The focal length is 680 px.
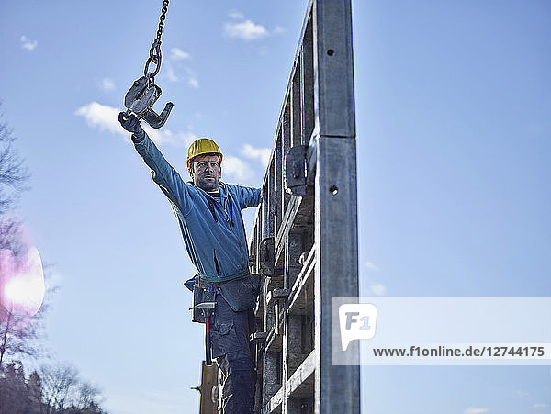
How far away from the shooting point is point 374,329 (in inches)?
95.1

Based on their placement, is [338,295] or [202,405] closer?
[338,295]

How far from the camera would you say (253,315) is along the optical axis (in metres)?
4.49

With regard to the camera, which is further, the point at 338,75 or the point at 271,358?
the point at 271,358

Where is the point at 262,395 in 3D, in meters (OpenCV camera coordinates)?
(-0.08, 1.14, 4.12)

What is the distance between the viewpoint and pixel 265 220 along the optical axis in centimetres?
468

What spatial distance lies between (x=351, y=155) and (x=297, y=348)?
1.20 m

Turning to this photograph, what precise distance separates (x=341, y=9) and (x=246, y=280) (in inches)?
87.3

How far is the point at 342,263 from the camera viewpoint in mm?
2281

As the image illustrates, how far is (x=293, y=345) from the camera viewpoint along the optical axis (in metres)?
3.22

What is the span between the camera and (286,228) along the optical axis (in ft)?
11.3

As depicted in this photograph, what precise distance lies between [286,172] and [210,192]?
1.94 meters

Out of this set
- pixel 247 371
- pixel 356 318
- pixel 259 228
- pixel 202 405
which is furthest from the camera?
pixel 202 405

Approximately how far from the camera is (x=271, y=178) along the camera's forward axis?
4449mm

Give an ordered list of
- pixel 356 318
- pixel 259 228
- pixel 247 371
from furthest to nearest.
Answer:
pixel 259 228
pixel 247 371
pixel 356 318

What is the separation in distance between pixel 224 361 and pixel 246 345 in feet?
0.53

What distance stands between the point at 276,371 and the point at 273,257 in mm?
667

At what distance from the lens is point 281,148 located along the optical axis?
3.99 meters

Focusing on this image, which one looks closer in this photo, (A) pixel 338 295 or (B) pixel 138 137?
(A) pixel 338 295

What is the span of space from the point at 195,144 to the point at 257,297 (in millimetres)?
1149

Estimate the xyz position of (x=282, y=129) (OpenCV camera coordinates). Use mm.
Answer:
(39, -436, 3869)

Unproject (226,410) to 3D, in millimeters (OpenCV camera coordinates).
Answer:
(-287, 1191, 3998)

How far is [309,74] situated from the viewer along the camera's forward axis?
3143 millimetres
